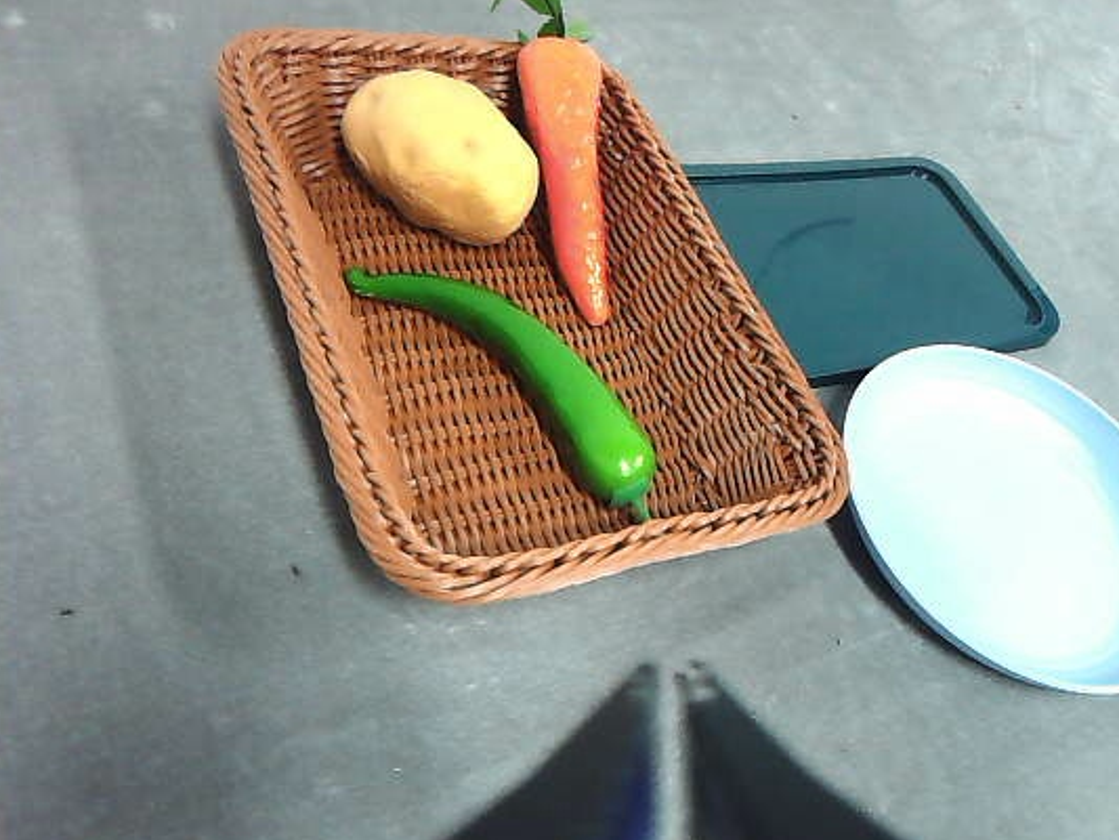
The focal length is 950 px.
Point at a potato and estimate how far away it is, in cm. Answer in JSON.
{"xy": [439, 154], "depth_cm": 41.3}
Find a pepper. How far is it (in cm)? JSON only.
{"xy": [525, 372], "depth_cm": 40.0}
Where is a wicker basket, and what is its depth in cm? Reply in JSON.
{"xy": [385, 502], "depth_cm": 31.1}
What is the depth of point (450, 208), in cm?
42.4
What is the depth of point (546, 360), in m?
0.396
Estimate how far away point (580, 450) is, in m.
0.381
